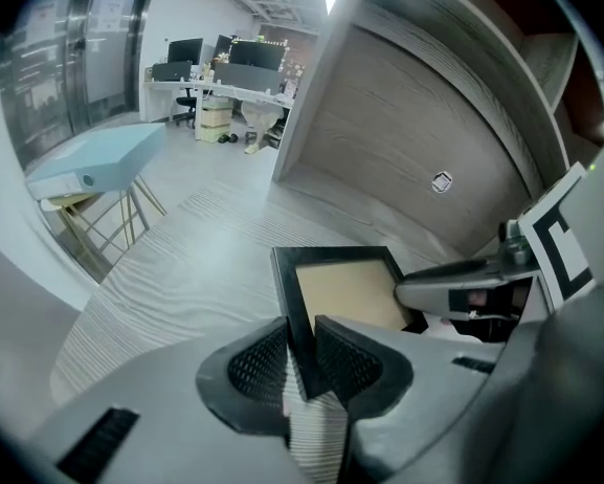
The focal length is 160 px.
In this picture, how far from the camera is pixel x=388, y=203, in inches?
13.6 in

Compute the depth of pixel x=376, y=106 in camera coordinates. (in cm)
21.6 cm

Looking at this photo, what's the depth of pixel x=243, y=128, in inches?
97.1 in

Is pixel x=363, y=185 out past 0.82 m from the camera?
no

